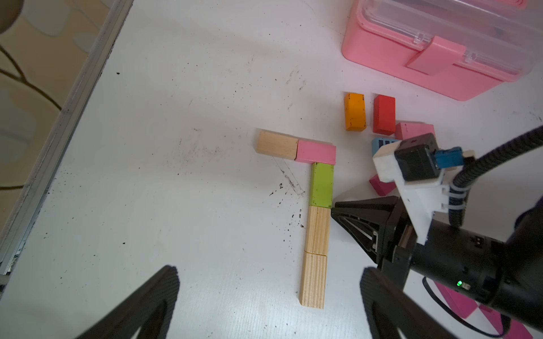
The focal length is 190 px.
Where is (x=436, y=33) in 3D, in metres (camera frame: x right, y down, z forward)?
(0.227, -0.175, 0.260)

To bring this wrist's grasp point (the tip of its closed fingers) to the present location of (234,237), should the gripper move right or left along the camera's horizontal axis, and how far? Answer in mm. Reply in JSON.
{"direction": "left", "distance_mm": 50}

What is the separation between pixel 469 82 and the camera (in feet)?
0.99

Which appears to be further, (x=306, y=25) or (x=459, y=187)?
(x=306, y=25)

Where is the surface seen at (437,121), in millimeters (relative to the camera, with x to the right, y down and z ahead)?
(292, -78, 331)

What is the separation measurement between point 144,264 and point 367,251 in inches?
11.20

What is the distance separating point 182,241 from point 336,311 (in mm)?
223

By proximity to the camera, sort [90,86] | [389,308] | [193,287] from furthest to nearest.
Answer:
[90,86] > [193,287] > [389,308]

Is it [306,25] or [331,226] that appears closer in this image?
[331,226]

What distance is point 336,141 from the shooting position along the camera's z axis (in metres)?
0.30

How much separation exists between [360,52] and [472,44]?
5.55 inches

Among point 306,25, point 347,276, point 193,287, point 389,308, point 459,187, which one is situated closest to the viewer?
point 389,308

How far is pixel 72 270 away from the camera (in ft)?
0.77

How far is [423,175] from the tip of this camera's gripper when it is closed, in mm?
148

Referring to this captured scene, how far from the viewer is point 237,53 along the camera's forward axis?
32.4 centimetres

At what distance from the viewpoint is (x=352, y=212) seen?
0.24m

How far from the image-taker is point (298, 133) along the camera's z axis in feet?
0.99

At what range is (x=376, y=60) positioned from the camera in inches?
12.63

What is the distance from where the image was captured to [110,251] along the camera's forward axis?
0.24 m

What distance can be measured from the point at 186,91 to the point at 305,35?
9.18 inches

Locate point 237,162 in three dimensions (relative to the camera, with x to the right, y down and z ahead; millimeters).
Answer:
(-49, -8, 282)

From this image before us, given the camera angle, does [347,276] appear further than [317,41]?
No

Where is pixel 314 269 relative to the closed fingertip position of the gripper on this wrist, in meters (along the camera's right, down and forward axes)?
(0.058, 0.074, 0.152)

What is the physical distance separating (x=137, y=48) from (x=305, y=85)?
283 mm

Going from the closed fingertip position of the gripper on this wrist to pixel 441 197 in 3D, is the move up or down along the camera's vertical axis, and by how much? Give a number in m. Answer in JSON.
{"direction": "up", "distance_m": 0.028}

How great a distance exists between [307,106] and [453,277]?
0.26m

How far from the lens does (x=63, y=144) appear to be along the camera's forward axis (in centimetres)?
27.8
